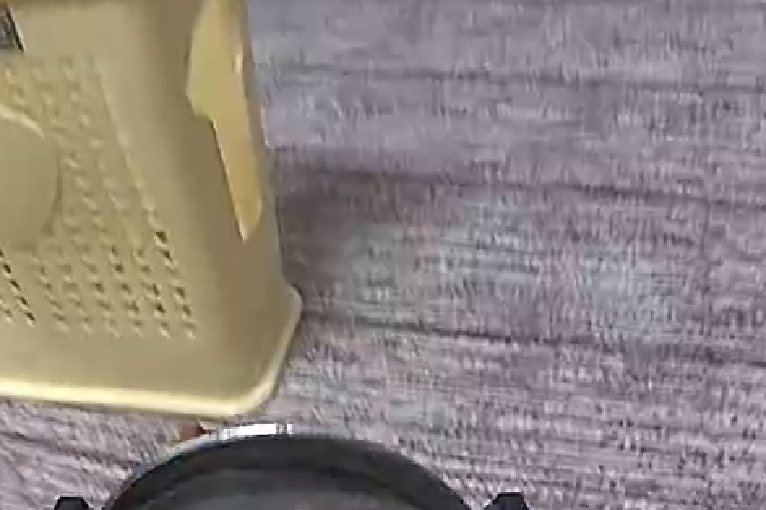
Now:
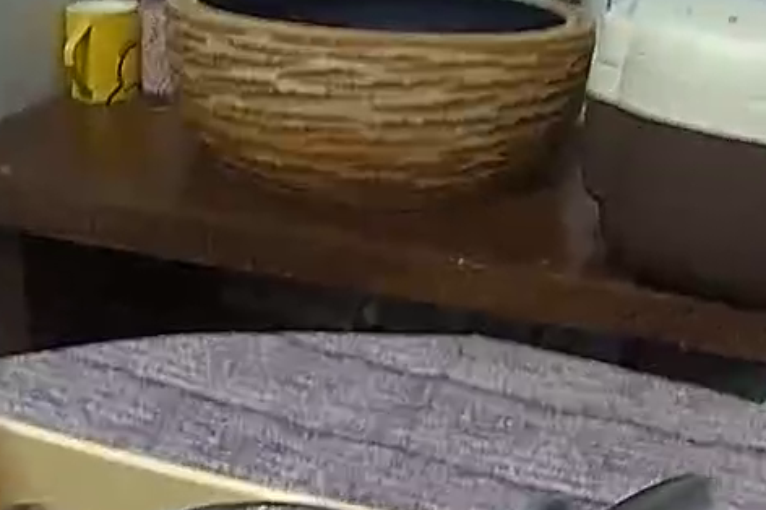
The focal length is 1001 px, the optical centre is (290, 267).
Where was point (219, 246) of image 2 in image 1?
out of view
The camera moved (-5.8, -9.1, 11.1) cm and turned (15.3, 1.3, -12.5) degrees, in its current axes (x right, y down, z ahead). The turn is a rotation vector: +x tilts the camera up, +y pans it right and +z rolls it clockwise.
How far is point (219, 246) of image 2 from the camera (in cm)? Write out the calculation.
In image 1: out of view, so can't triangulate
Estimated depth ~ 75.8 cm
